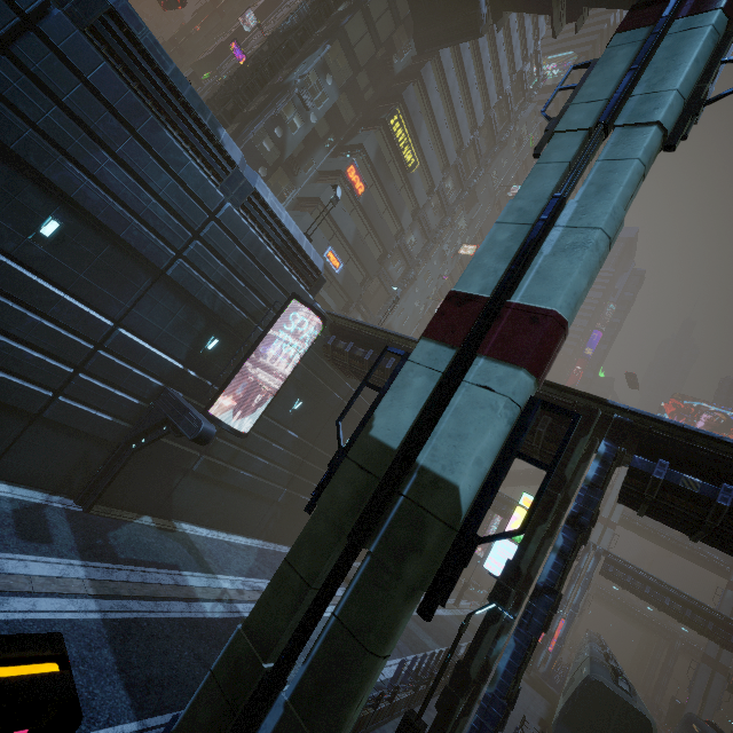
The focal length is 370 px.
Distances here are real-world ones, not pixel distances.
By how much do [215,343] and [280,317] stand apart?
3264 millimetres

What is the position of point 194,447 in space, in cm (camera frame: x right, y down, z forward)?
(-745, 349, 1584)

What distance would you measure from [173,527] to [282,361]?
8577 millimetres

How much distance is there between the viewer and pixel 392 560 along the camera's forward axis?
4977mm

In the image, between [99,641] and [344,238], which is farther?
[344,238]

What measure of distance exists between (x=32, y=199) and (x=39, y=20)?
4.45 metres

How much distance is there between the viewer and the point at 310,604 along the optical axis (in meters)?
5.07

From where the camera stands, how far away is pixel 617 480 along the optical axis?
179 ft

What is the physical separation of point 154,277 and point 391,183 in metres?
25.4

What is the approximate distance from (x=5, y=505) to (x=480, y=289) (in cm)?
1436

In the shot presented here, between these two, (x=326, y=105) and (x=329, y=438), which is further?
(x=326, y=105)

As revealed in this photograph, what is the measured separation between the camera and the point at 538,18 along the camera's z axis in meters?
40.8

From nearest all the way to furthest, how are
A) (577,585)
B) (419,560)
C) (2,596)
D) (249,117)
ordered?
(419,560) → (2,596) → (249,117) → (577,585)

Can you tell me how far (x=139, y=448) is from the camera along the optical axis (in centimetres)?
1328

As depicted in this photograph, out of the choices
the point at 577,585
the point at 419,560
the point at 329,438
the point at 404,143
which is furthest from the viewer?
the point at 577,585

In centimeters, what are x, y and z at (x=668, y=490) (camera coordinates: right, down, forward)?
(825, 340, 1002)

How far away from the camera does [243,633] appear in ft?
17.8

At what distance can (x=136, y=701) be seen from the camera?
7.73 metres

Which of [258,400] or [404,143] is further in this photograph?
[404,143]

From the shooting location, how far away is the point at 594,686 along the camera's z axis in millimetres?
13852

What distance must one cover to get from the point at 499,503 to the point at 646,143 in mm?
38302

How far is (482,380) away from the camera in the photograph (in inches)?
225

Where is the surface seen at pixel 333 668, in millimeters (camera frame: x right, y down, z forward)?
(-417, 3857, 4684)
